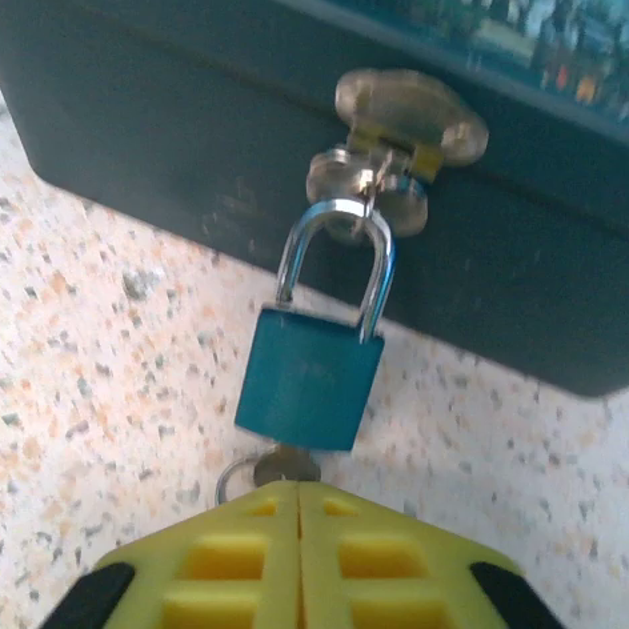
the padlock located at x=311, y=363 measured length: 49 millimeters
